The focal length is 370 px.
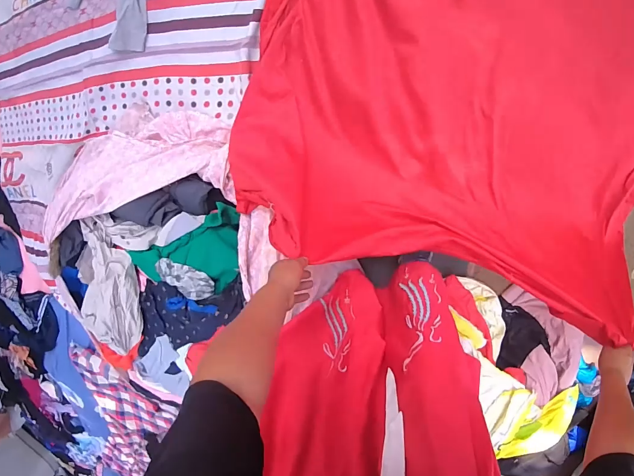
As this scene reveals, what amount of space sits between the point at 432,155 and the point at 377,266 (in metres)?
0.33

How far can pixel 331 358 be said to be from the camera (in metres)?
0.82

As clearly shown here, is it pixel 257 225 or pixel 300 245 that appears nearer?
pixel 300 245

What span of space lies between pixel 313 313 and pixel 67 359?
1.53m

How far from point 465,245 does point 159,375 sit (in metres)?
1.01

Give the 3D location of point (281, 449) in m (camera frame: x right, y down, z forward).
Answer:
(-0.079, 0.423, 0.654)

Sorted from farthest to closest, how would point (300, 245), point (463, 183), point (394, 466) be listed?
point (463, 183) > point (300, 245) > point (394, 466)

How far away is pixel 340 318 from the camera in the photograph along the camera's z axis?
904 mm

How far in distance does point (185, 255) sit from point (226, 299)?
0.15 meters

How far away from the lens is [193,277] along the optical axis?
877mm

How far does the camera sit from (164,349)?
99.7 centimetres

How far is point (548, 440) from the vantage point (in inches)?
38.36

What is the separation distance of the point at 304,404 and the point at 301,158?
0.56 meters

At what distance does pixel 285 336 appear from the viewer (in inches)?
34.54

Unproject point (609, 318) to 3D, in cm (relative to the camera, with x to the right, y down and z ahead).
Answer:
(62.9, 16.9, 59.9)

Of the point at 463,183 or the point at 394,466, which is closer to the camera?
the point at 394,466

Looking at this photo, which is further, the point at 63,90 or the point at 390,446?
the point at 63,90

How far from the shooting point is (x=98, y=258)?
0.95 m

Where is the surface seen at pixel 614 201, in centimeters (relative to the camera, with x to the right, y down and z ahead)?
(83.0, -11.5, 78.7)

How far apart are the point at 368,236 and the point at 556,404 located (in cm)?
84.3

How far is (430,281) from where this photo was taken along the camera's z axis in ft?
2.74

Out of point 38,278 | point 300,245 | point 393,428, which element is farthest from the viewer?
point 38,278

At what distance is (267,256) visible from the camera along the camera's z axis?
2.913 ft
